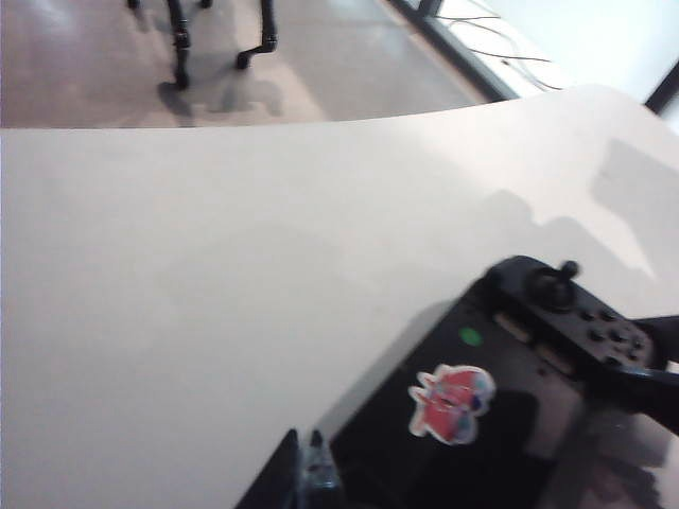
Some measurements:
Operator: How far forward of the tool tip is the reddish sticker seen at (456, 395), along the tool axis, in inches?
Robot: 4.2 inches
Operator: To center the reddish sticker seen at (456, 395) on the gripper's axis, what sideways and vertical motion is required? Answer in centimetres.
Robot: 6.0 centimetres right and 9.2 centimetres down
